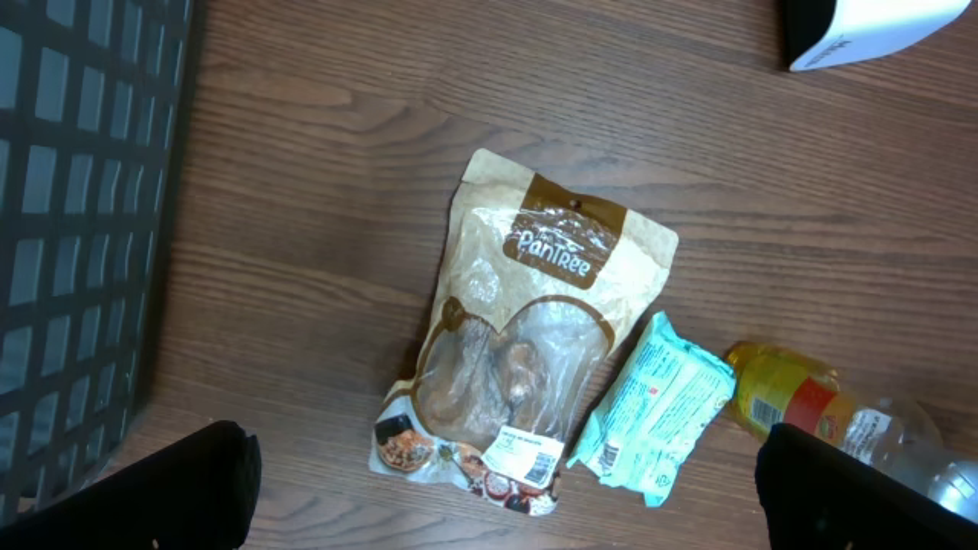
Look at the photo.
How far to the left or right of where the gripper is pointing is the white barcode scanner (mm)? A rough figure will do. Just the number. Use signs: + is right.

210

How far in the gripper's pointing direction does the teal packet lie beyond the fingertips (mm)? A rough figure will do. Just the number.

197

Is the brown snack pouch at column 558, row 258 less than 330 mm away from the gripper tips or not?

Yes

Align with the teal packet: left or right?

right

How far does the hand have to reach forward to get level with the white barcode scanner (mm)? A rough figure will do. Just the number.

257

Am I supposed to move up or down in my camera frame to point at the white barcode scanner?

up

